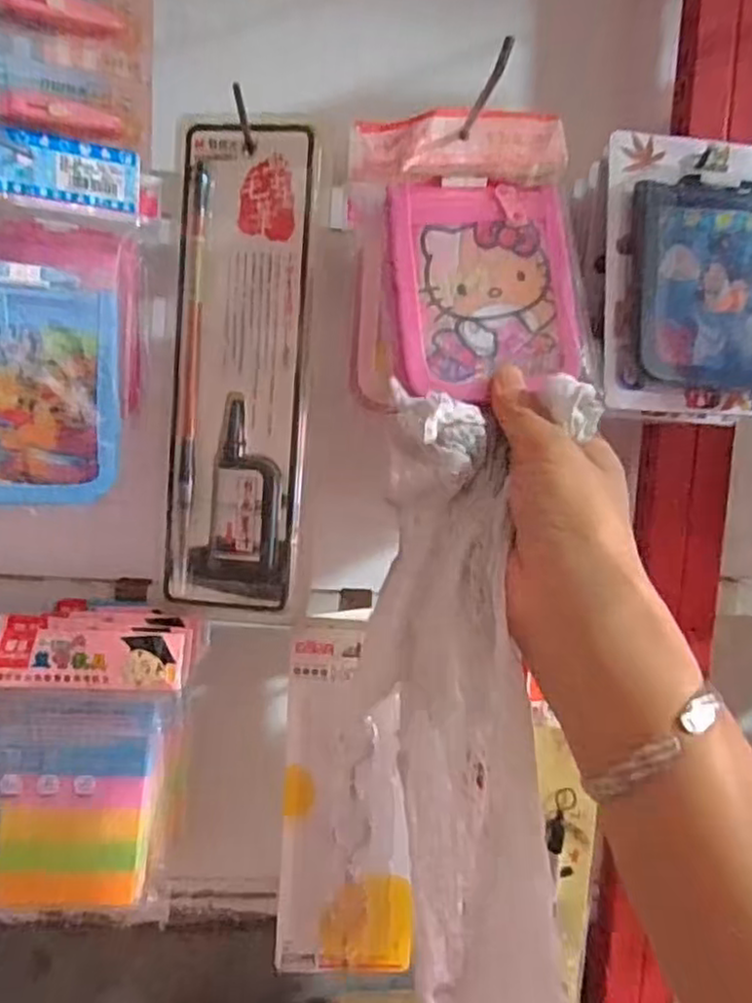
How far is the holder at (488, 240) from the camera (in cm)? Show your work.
Edges: (461, 110), (461, 401)
Actual size ≈ 14.2 cm
Size in pixels = 401 - 110 = 291 px
Focal length ≈ 690 px
Distance from the camera = focal length · actual size / size in pixels = 690 · 14.2 / 291 = 33.7 cm
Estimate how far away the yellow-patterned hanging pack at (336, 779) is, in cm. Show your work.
Edges: (344, 626), (342, 971)
Actual size ≈ 22.5 cm
Size in pixels = √((344 - 342)² + (971 - 626)²) = 345 px
Distance from the camera = focal length · actual size / size in pixels = 690 · 22.5 / 345 = 45.0 cm
